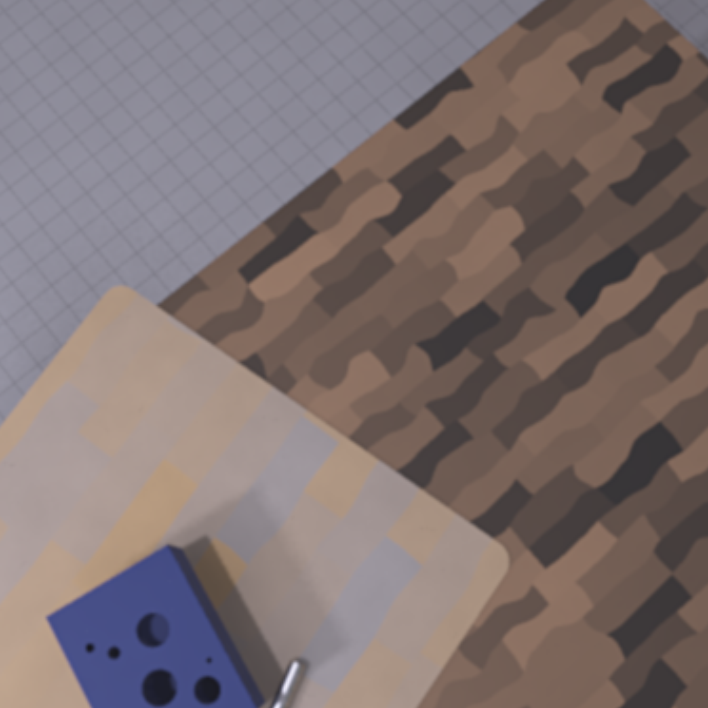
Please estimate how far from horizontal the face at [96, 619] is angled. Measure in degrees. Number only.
0
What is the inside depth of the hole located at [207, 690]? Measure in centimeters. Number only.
3.2
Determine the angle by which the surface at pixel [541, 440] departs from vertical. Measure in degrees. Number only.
90
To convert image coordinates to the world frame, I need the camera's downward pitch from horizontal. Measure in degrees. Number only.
74
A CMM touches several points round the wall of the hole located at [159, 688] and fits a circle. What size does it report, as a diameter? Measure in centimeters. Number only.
2.6
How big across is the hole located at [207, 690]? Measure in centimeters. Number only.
2.0
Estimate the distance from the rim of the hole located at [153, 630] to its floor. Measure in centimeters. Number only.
1.7
